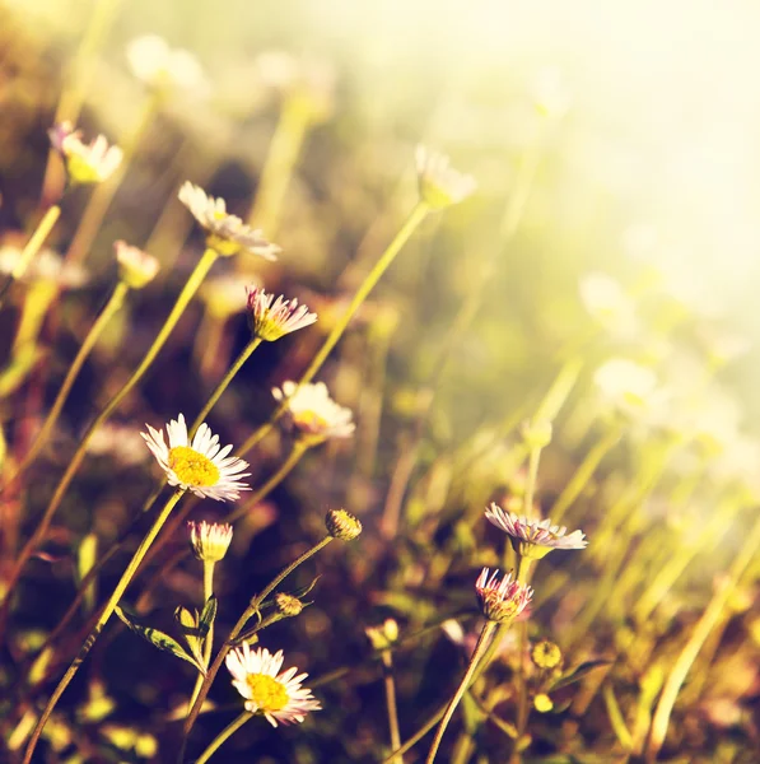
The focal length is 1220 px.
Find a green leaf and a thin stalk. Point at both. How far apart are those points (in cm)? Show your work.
Green leaf: pixel (157, 638), depth ≈ 18.3 cm
Thin stalk: pixel (101, 623), depth ≈ 18.4 cm
Difference in the image plane ≈ 0.9 cm
Depth difference = 18.4 − 18.3 = 0.1 cm
Total distance = √(difference in the image plane² + depth difference²) = √(0.9² + 0.1²) = 0.9 cm
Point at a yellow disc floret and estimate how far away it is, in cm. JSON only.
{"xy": [192, 466], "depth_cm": 19.1}
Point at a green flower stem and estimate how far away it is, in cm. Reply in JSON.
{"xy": [346, 316], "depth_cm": 22.0}
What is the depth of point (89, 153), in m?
0.217
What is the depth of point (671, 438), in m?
0.274
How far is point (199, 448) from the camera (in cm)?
19.8
